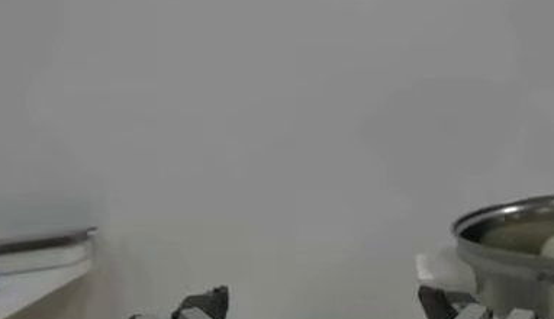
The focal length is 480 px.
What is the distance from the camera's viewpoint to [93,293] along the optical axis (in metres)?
0.668

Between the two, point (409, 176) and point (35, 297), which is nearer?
point (35, 297)

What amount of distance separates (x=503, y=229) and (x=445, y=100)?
22.7 cm

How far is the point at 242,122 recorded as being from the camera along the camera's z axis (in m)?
0.652

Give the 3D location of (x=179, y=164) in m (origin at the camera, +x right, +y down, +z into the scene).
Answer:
(-0.132, 0.008, 0.657)

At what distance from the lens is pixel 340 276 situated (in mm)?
661

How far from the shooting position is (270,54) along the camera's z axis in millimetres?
648

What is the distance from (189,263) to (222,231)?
65mm

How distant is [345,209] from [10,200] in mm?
460

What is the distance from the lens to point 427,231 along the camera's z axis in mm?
653

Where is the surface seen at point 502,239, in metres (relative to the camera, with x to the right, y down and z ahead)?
(0.232, 0.083, 0.474)

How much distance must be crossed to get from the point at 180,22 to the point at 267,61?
0.415ft

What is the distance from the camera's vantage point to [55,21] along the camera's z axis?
2.151ft

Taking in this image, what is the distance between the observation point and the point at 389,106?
0.645 meters

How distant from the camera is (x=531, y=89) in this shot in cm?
63.7

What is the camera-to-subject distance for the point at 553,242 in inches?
17.97

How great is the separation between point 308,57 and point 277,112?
8.4 centimetres

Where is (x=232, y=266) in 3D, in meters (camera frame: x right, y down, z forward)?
(-0.061, 0.149, 0.663)

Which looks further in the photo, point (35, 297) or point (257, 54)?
point (257, 54)

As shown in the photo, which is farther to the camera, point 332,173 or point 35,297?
point 332,173

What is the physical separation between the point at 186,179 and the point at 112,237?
131mm
